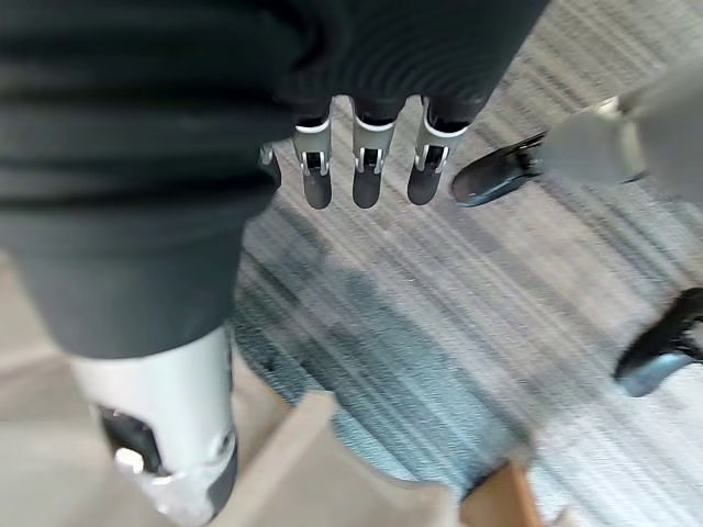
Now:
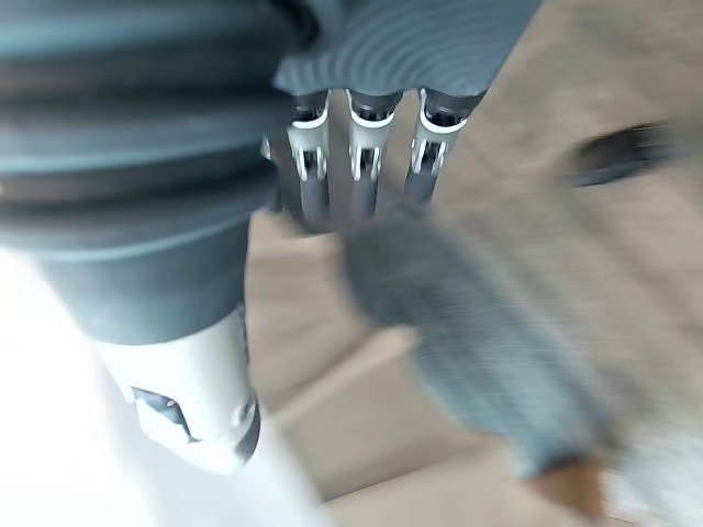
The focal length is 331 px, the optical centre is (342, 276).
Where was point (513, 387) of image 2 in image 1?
[435, 397]
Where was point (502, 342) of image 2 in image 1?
[418, 353]
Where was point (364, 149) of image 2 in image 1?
on the gripper
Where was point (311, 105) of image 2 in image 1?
on the gripper
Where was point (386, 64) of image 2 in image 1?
on the gripper
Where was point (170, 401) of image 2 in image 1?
on the gripper
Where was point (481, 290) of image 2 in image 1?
[389, 304]
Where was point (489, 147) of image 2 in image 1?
hidden
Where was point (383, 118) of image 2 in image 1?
on the gripper
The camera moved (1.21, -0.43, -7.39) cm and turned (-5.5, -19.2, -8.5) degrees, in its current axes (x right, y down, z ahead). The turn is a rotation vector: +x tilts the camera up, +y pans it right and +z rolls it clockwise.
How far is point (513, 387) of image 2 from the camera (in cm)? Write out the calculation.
Same point in image 1: (435, 397)
Lens distortion: small
With the camera's turn undone = (435, 397) rotated by (5.5, 19.2, 8.5) degrees = (546, 400)
Parallax in x = 546 - 513 = 33 px
Pixels from centre = 546 - 342 = 204 px
Depth = (focal length * move right - pixels from centre * move ahead) / parallax = (331 * 1.21 - 204 * (-7.39)) / 33 = (400.51 - (-1507.56)) / 33 = 1908.07 / 33 = 57.8 cm
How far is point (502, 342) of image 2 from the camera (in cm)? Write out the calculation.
Same point in image 1: (418, 353)
Lens distortion: small
With the camera's turn undone = (418, 353) rotated by (5.5, 19.2, 8.5) degrees = (534, 349)
Parallax in x = 534 - 502 = 32 px
Pixels from centre = 534 - 342 = 192 px
Depth = (focal length * move right - pixels from centre * move ahead) / parallax = (331 * 1.21 - 192 * (-7.39)) / 32 = (400.51 - (-1418.88)) / 32 = 1819.39 / 32 = 56.9 cm
